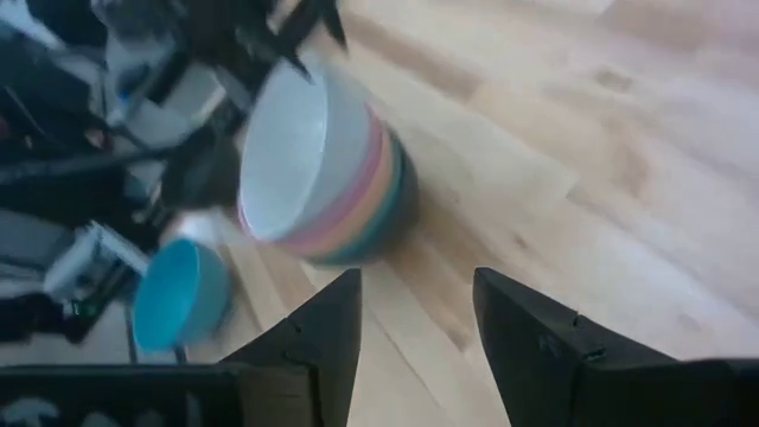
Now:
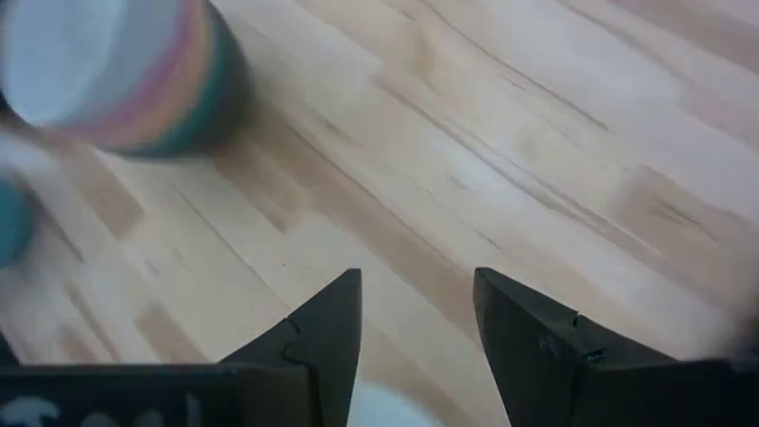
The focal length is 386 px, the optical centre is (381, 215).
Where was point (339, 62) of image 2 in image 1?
[526, 172]
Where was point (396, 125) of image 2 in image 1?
[595, 243]
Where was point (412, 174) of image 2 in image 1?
[617, 302]
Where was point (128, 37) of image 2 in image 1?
[346, 157]
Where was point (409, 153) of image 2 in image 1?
[613, 277]
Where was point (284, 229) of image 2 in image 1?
[457, 342]
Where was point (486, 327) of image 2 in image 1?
on the gripper
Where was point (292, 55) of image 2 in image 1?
[475, 164]
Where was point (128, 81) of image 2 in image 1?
[340, 194]
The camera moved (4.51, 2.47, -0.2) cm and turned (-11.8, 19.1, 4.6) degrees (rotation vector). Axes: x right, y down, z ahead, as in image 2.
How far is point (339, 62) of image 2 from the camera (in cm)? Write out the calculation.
In image 1: (526, 172)
Lens distortion: small
Without the rotation = (526, 172) rotated by (11.8, -19.1, -4.6) degrees = (387, 87)
Shift in x = 387 - 339 = 48 px
Pixels from centre = 387 - 381 = 6 px
Depth = (focal length * move right - pixels from centre * move ahead) / shift = (386 * 4.51 - 6 * (-0.2)) / 48 = (1740.86 - (-1.2)) / 48 = 1742.06 / 48 = 36.3 cm
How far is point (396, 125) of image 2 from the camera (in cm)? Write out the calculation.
In image 1: (595, 243)
Lens distortion: small
Without the rotation = (595, 243) rotated by (11.8, -19.1, -4.6) degrees = (448, 153)
Shift in x = 448 - 396 = 52 px
Pixels from centre = 448 - 381 = 67 px
Depth = (focal length * move right - pixels from centre * move ahead) / shift = (386 * 4.51 - 67 * (-0.2)) / 52 = (1740.86 - (-13.4)) / 52 = 1754.26 / 52 = 33.7 cm
